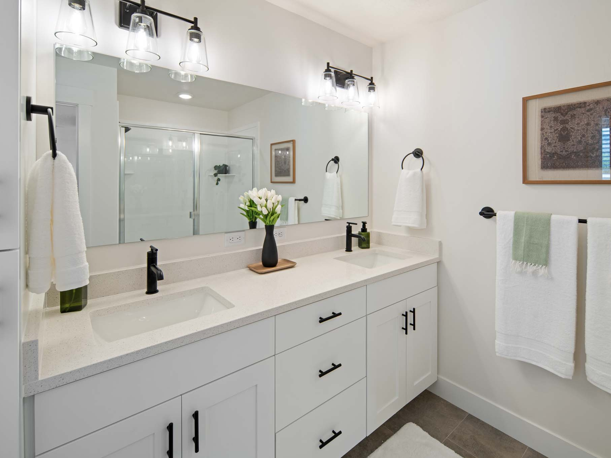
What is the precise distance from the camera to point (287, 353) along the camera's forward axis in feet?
4.18

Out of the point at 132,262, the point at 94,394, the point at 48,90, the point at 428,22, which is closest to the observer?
the point at 94,394

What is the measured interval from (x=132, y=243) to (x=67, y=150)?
0.44 m

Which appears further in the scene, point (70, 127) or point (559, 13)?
point (559, 13)

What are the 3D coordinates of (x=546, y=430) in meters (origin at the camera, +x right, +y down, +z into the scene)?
(1.27, 1.07, 1.64)

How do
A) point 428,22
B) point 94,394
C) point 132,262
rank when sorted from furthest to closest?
point 428,22, point 132,262, point 94,394

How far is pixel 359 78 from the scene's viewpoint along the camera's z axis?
233cm

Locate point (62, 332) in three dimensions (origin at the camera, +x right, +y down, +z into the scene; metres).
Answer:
(-0.78, 0.33, 1.03)

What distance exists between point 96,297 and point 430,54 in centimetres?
232

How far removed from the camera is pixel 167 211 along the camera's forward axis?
1.50 meters

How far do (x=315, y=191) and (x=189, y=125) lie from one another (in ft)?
2.95

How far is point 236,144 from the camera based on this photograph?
1699 mm

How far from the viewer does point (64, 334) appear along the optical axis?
102cm

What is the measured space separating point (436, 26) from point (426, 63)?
0.73 ft

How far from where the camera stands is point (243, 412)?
115 centimetres

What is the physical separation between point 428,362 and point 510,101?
1.63 metres

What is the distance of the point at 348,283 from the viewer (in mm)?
1494

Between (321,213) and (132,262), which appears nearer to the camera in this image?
(132,262)

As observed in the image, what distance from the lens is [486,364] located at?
1.87m

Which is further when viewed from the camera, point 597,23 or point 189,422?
point 597,23

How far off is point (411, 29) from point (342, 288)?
6.00 ft

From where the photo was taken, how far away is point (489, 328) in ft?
6.06

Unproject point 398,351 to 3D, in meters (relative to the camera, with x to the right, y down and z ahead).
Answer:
(0.53, 0.70, 1.79)
